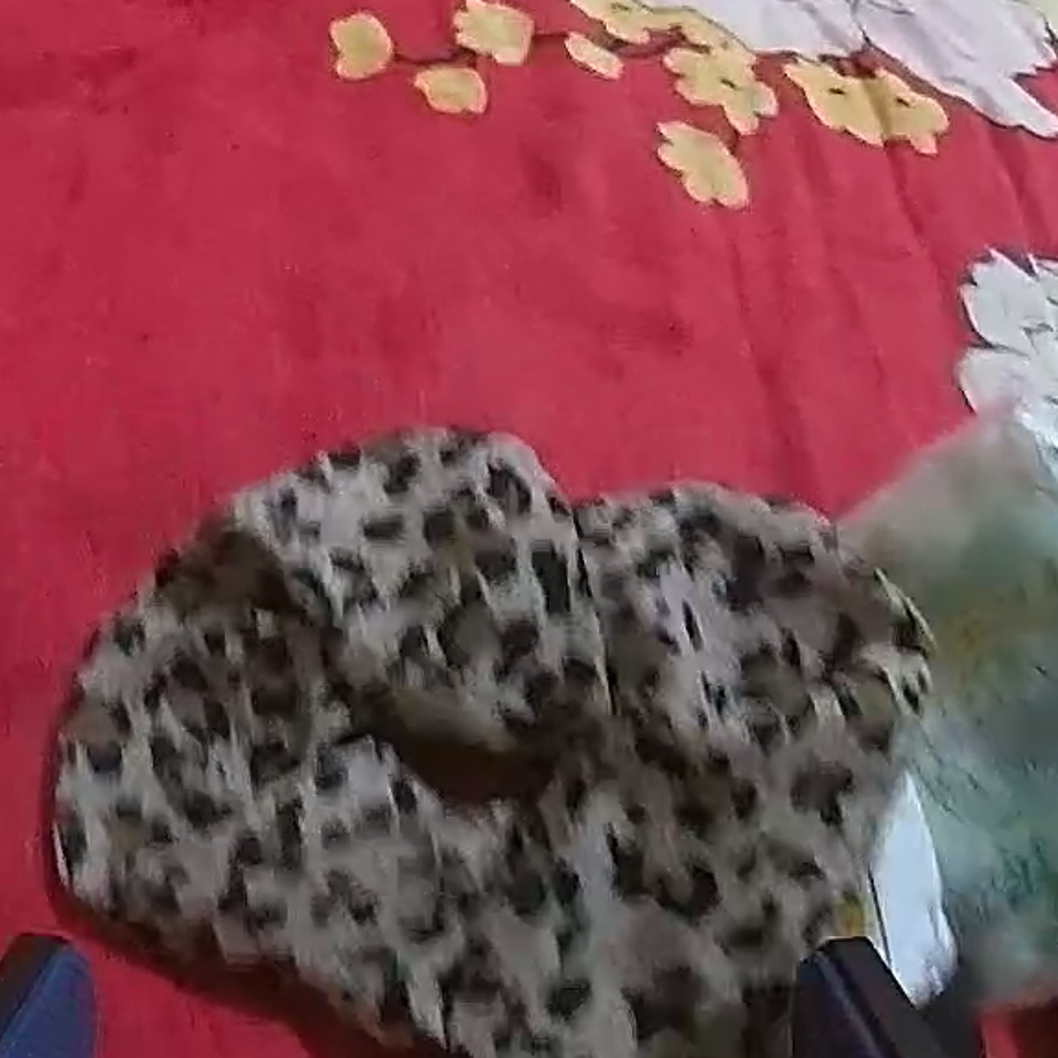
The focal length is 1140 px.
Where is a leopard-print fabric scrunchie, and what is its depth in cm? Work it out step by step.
Pixel: (675, 690)
Opposite edges: (122, 608), (834, 907)
Size in the image = √((834 - 122)² + (907 - 608)²) = 772 px
Real size ≈ 9.2 cm
Depth = focal length · real size / size in the image = 1140 · 9.2 / 772 = 13.6 cm
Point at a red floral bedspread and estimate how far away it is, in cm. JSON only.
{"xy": [111, 24], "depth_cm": 19.6}
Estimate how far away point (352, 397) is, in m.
0.173
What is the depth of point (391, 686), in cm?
13.3
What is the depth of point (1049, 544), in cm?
13.9
